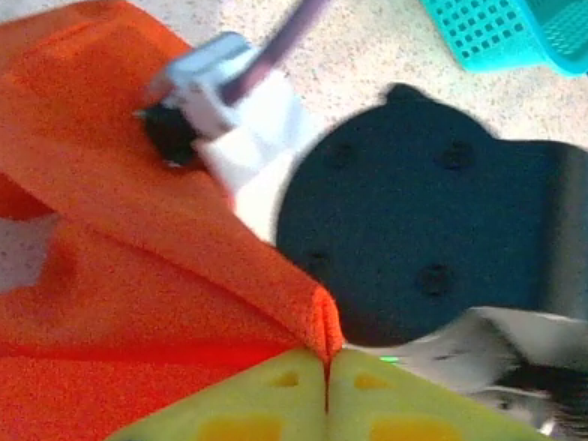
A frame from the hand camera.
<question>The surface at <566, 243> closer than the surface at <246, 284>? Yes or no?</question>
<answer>yes</answer>
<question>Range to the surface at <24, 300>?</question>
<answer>286 millimetres</answer>
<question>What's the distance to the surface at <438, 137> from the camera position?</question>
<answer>125 millimetres</answer>
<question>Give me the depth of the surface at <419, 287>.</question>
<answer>115 millimetres</answer>
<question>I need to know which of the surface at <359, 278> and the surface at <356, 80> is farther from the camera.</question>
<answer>the surface at <356, 80></answer>
